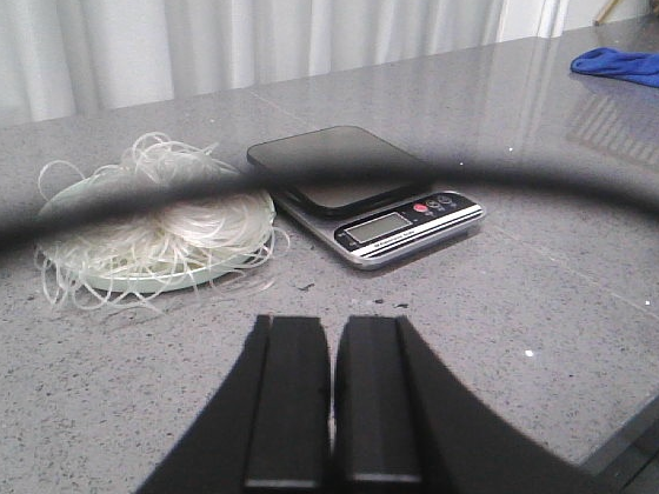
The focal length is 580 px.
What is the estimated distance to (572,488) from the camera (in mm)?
68

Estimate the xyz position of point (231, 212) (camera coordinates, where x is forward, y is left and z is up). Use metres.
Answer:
(0.428, 0.073, 0.026)

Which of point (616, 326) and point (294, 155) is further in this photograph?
point (294, 155)

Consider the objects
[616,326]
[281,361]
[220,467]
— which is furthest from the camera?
[616,326]

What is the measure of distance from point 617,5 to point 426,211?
109.7 centimetres

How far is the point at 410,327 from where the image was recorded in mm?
112

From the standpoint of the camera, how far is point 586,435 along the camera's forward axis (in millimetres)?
325

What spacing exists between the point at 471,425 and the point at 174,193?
0.37 m

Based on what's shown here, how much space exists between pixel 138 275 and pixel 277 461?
340 mm

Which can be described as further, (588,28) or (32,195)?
(588,28)

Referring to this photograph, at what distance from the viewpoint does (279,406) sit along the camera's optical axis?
0.09m

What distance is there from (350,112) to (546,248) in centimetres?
38.5

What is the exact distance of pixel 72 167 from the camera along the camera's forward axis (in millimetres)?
593

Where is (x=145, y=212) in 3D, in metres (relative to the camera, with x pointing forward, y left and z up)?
(0.413, 0.131, 0.025)

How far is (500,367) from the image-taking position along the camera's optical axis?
1.201 feet

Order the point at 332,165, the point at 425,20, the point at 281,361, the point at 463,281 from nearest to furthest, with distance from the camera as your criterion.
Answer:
1. the point at 281,361
2. the point at 463,281
3. the point at 332,165
4. the point at 425,20

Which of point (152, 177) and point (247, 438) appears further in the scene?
point (152, 177)

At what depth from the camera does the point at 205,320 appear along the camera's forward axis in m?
0.39

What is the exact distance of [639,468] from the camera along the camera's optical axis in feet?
1.16

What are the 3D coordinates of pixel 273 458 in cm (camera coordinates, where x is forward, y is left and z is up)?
(7.7, 0.7, -2.8)

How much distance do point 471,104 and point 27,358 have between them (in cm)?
65.4

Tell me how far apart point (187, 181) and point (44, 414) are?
0.18m

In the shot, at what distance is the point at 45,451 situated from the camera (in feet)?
1.00
